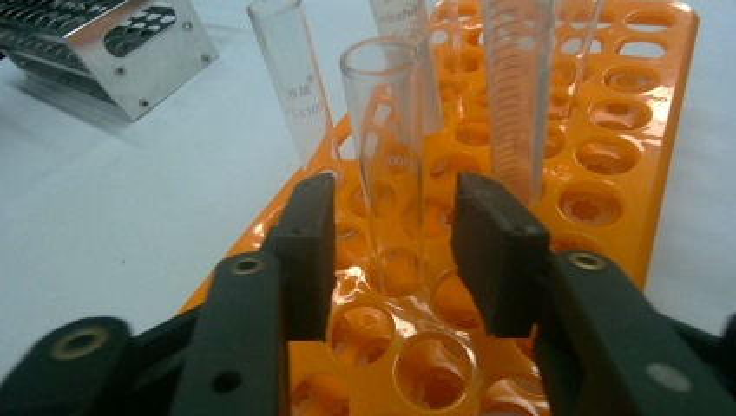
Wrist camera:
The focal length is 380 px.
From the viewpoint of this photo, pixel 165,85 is 32 cm away.
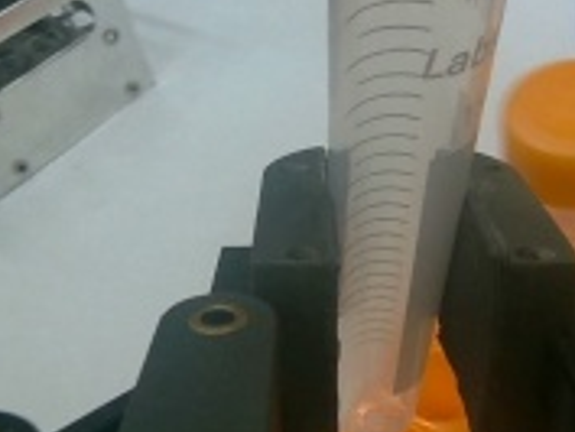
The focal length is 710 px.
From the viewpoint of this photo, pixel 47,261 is 30 cm away.
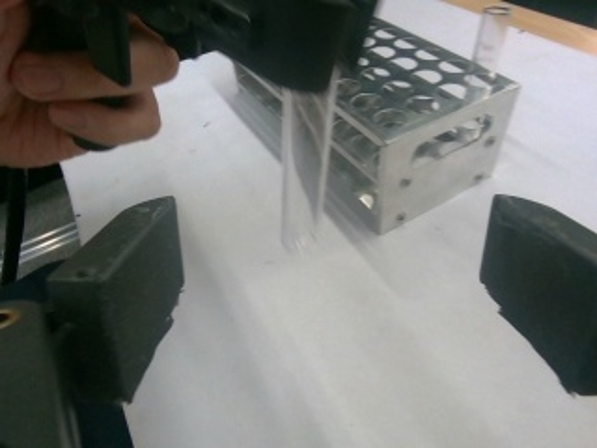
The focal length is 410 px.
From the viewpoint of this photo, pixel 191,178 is 33 cm away.
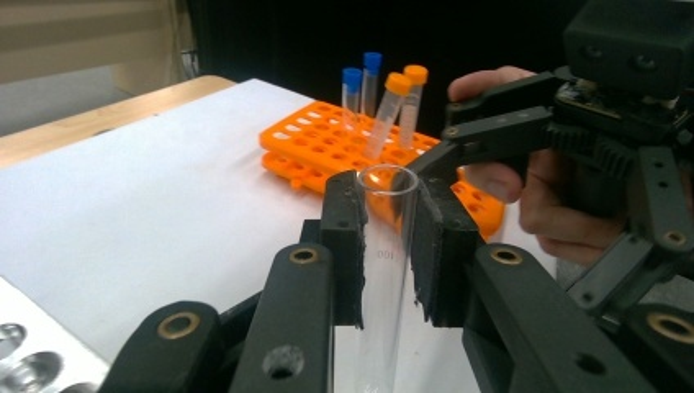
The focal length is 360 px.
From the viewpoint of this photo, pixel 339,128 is 39 cm away.
